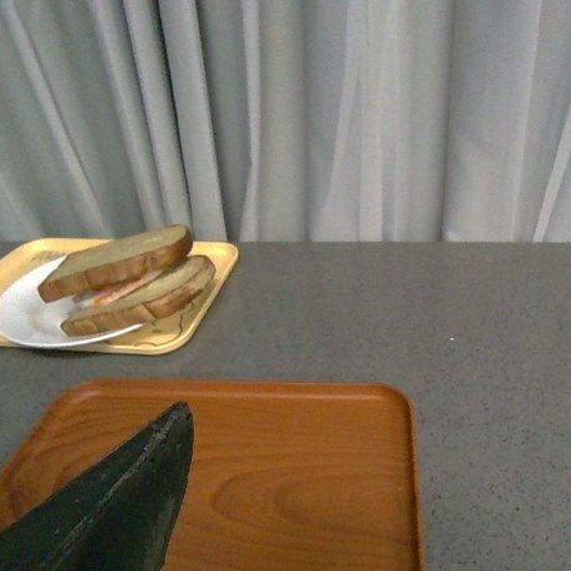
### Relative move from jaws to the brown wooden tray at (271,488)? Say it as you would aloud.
Seven centimetres left, twenty-three centimetres down, seventeen centimetres forward.

